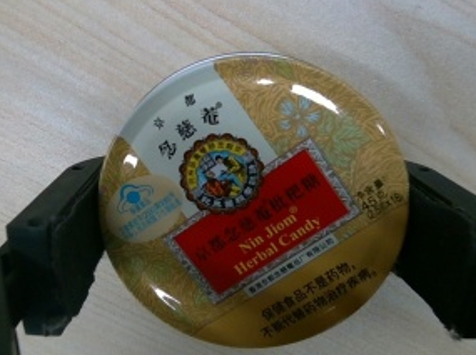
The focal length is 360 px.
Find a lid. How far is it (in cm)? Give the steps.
Pixel: (254, 184)
Edges: (101, 200), (406, 200)
Span in pixels = 406 - 101 = 305 px
Physical span ≈ 6.1 cm
Distance = focal length · physical span / span in pixels = 360 · 6.1 / 305 = 7.2 cm
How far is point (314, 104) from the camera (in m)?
0.067
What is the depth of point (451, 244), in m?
0.065
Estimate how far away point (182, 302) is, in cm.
7.6
